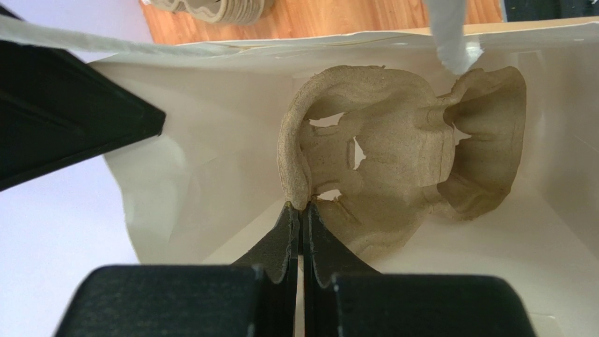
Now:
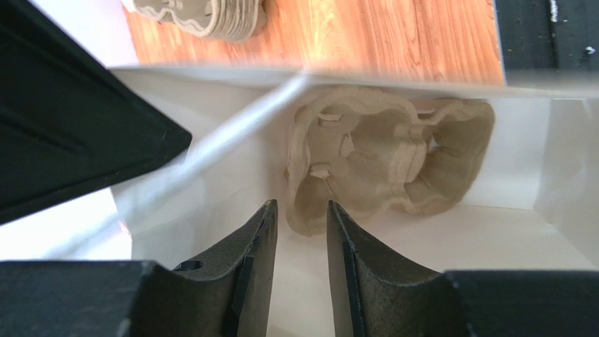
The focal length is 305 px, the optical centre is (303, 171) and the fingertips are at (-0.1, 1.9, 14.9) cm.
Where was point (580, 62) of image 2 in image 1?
[584, 12]
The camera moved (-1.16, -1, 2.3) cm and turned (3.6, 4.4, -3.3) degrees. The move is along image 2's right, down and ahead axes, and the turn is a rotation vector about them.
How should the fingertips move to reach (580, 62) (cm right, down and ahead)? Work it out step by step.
In image 1: (584, 12)
Lens distortion: small
Without the rotation = (584, 12) rotated by (-3.6, -4.4, 3.3) degrees = (544, 59)
Disparity in x = 544 - 580 = -36 px
Pixels from centre = 544 - 303 = 241 px
Depth = (focal length * move right - pixels from centre * move ahead) / disparity = (305 * (-1.16) - 241 * 2.3) / (-36) = (-353.8 - 554.3) / (-36) = -908.1 / (-36) = 25.2 cm
Right of the camera: about 23.2 cm
Down from the camera: about -9.2 cm
Offset = (right, down, depth) - fingertips = (23.2, -9.2, 25.2) - (-0.1, 1.9, 14.9) = (23.3, -11.1, 10.3) cm
If I closed now, would that point be between the fingertips? no
